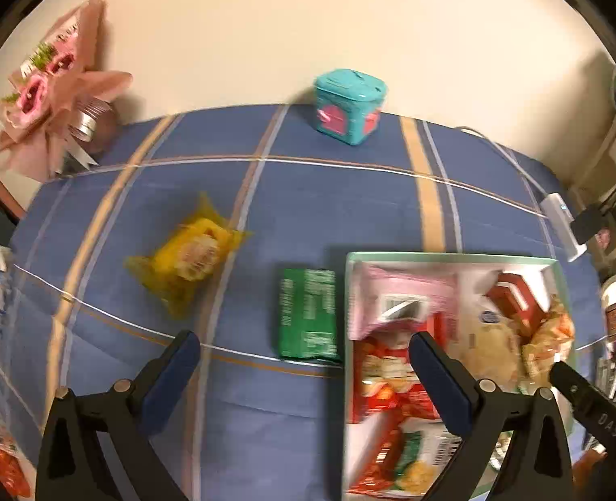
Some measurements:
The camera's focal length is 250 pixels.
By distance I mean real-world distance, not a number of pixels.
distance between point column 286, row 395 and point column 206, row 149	325mm
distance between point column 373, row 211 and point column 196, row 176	223mm
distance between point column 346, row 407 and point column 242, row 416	86mm
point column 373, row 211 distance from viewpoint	258mm
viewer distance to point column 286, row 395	176mm
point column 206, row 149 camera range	317mm
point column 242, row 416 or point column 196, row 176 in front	Point column 242, row 416
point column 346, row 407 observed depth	155mm
